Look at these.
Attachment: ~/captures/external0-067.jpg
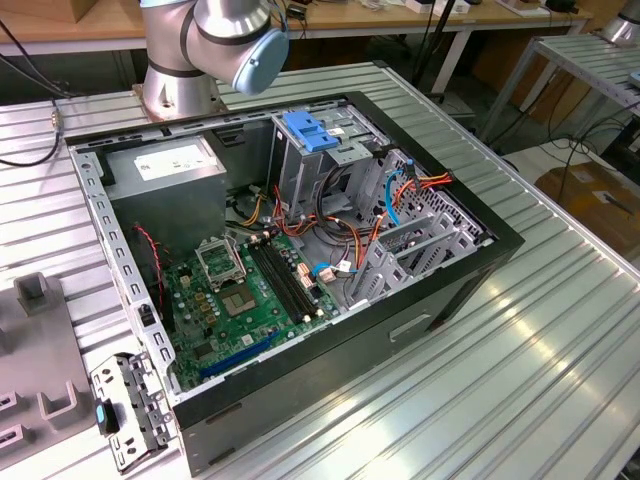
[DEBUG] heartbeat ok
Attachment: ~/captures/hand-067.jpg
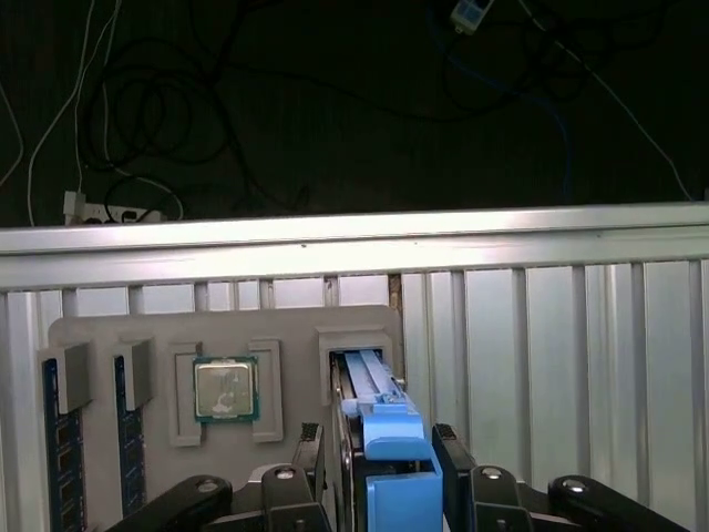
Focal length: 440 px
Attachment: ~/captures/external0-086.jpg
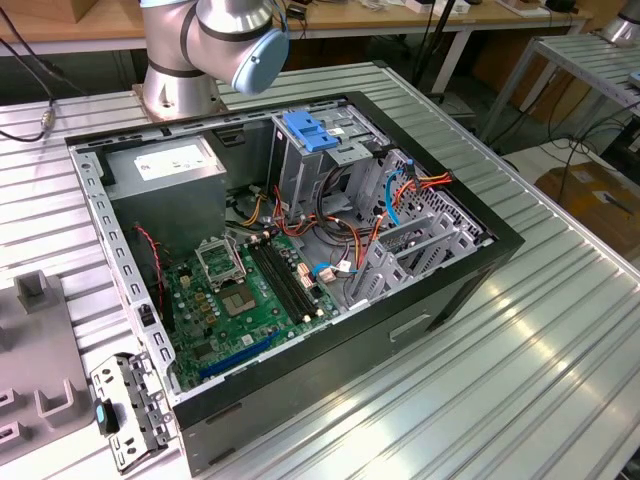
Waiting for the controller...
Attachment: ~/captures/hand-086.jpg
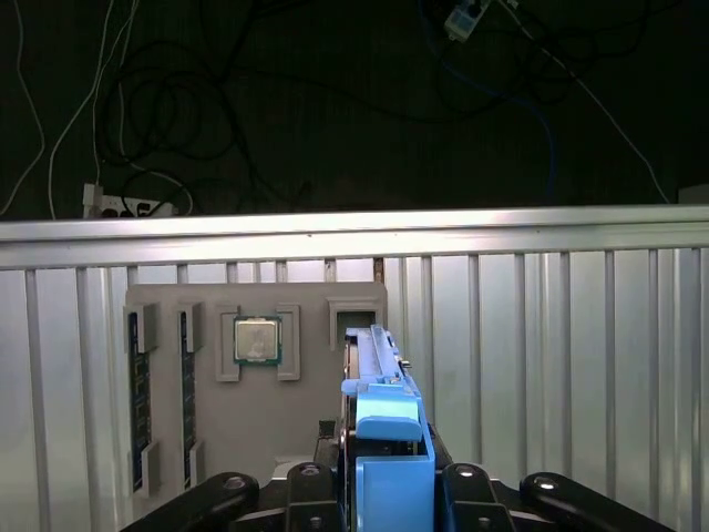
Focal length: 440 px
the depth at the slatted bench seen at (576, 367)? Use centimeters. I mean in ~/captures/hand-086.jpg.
approx. 37.8 cm

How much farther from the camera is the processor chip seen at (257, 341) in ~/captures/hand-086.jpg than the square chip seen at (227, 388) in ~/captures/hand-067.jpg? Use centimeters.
9.1 cm

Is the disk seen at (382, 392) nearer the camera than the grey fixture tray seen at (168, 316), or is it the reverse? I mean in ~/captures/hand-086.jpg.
the disk

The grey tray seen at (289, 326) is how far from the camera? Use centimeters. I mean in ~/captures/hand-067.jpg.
approx. 26.3 cm

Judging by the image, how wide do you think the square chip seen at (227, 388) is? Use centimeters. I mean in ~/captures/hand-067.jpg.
approx. 3.6 cm

